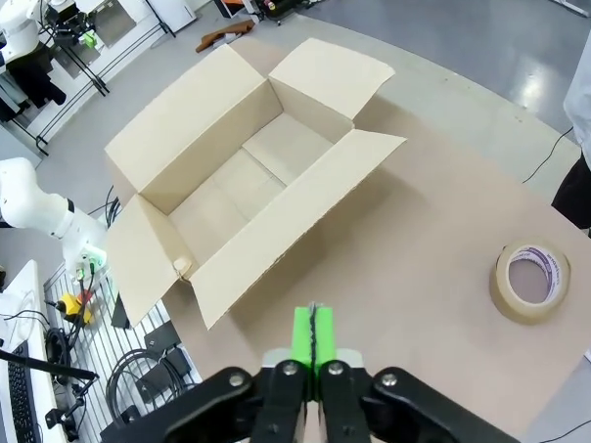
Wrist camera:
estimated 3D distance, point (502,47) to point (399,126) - 1.63 m
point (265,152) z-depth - 0.71 m
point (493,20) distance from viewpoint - 1.72 m
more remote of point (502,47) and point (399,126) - Point (502,47)
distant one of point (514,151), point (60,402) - Point (514,151)
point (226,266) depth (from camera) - 0.47 m
